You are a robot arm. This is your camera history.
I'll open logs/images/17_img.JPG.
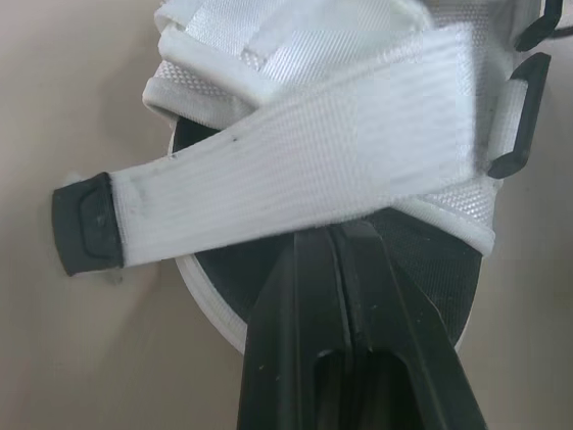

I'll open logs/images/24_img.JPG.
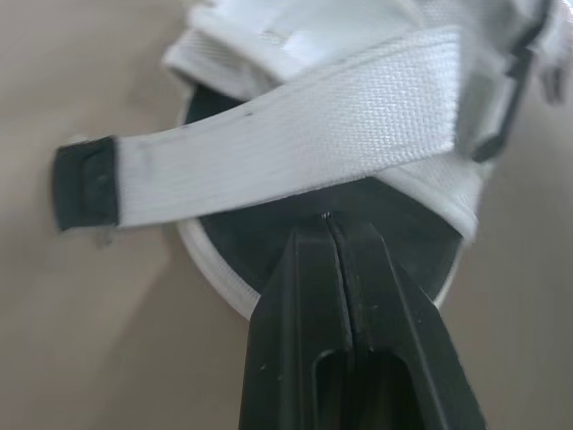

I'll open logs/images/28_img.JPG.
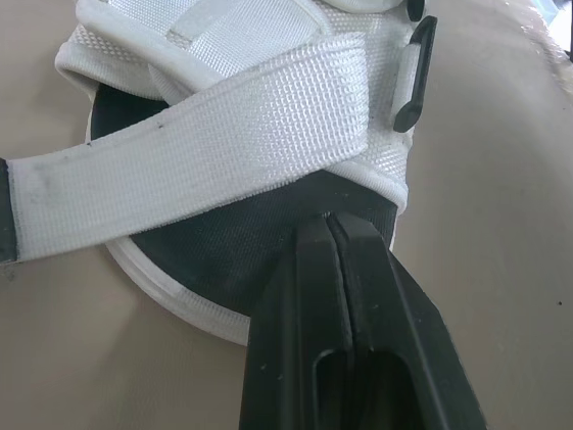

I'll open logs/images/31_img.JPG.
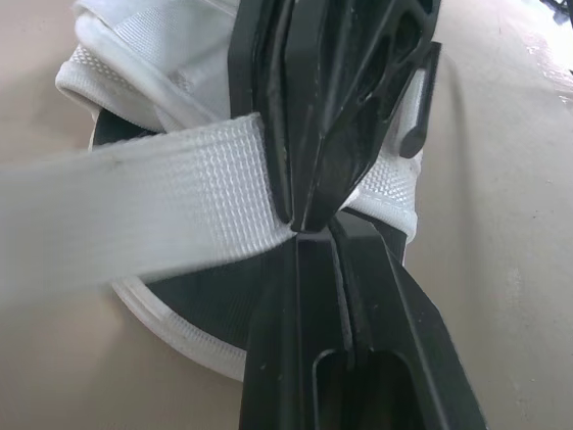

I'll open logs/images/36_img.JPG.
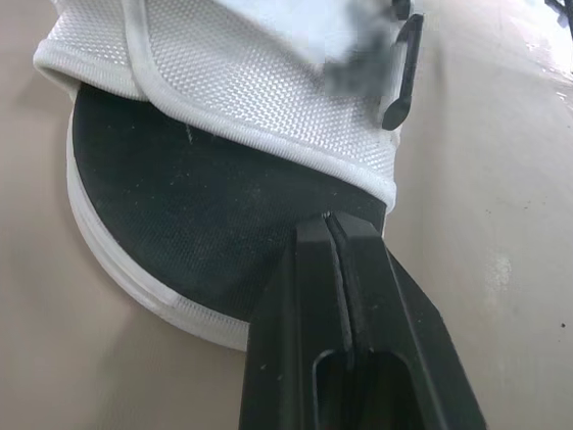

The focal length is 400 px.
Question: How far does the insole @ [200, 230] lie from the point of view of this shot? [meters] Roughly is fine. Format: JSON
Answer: {"answer_m": 0.10}

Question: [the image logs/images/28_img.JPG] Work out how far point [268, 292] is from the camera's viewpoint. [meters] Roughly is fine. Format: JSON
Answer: {"answer_m": 0.07}

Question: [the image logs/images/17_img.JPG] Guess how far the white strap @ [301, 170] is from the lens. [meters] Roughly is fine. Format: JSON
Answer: {"answer_m": 0.09}

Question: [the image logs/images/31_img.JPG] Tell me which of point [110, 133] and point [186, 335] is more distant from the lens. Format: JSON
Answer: {"answer": "point [110, 133]"}

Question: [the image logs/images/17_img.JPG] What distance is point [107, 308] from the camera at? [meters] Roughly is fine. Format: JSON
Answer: {"answer_m": 0.11}

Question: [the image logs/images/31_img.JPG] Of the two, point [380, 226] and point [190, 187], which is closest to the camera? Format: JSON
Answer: {"answer": "point [190, 187]"}

